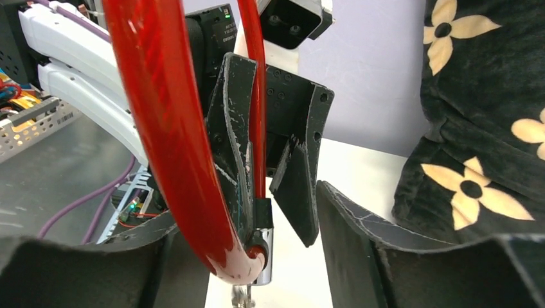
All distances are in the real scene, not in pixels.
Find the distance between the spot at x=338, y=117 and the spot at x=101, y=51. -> 554 mm
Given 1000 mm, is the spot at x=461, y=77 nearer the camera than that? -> yes
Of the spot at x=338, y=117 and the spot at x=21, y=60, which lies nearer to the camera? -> the spot at x=21, y=60
